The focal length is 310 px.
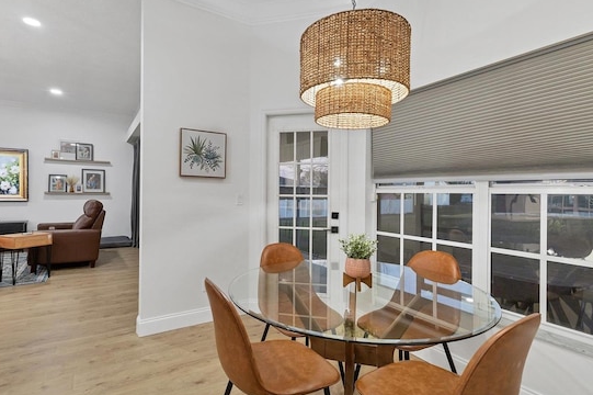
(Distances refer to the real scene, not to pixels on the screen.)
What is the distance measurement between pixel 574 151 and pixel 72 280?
526 cm

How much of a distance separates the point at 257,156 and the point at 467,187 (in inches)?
73.0

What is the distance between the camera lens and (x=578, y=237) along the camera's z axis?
1.74 metres

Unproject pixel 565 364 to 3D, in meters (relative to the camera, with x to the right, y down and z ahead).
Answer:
(1.37, 0.86, 1.68)

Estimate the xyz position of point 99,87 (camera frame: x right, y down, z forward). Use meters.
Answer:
(-3.39, -1.89, 5.17)

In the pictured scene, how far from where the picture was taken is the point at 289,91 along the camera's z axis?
3.07 meters

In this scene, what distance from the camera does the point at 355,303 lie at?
1.52 m

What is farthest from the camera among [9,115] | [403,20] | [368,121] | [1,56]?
[9,115]

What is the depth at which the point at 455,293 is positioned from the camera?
1.71m

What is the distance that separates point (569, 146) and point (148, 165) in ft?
9.23

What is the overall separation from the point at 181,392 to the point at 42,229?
5310 millimetres

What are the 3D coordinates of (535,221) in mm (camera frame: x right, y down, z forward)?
(1379, 138, 1901)

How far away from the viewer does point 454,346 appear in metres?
2.17

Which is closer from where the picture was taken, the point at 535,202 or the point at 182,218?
the point at 535,202

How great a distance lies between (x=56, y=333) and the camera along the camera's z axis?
251cm

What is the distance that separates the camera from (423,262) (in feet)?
6.99

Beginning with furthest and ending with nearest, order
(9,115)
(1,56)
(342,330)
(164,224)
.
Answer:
(9,115) > (1,56) > (164,224) > (342,330)

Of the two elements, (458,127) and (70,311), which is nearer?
(458,127)

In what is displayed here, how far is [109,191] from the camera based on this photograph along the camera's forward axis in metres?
6.74

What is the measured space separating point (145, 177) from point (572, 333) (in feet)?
9.91

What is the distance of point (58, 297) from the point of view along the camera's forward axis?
3.38 meters

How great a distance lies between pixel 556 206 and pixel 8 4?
4.72 m

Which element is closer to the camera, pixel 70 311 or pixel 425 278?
pixel 425 278
